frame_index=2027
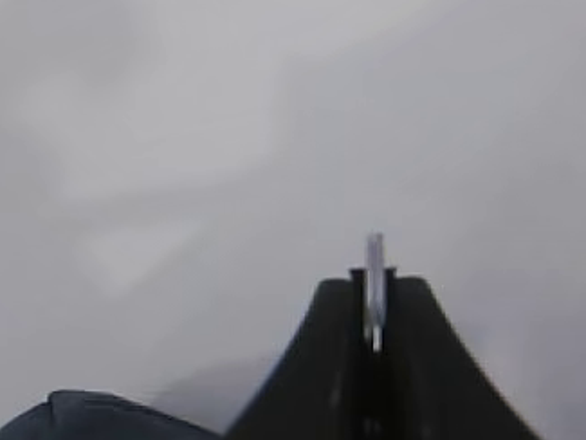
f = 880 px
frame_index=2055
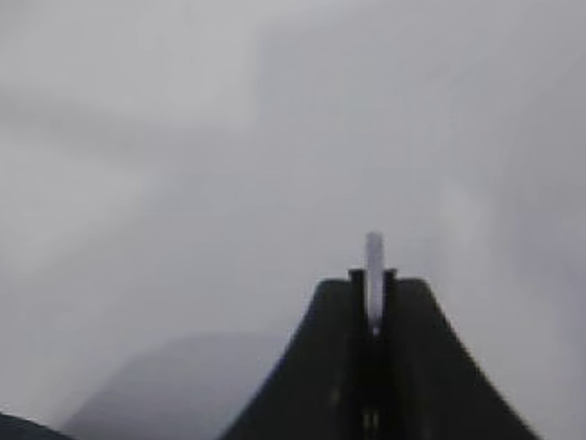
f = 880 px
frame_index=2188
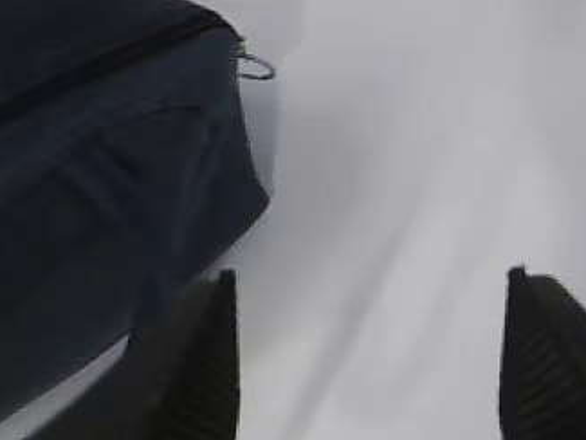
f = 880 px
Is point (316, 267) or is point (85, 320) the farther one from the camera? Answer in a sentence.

Point (316, 267) is more distant.

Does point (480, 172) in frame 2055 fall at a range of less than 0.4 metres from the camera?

yes

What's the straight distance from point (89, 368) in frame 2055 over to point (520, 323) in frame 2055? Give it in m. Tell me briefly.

Around 0.119 metres, point to point.

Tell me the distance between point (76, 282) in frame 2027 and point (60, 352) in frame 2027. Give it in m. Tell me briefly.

Roughly 0.025 metres.

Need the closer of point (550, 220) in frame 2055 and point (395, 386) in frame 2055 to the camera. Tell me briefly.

Point (395, 386) in frame 2055, I think.

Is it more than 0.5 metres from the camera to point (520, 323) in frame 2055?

no

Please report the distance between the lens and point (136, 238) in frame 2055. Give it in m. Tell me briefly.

About 0.264 metres from the camera.

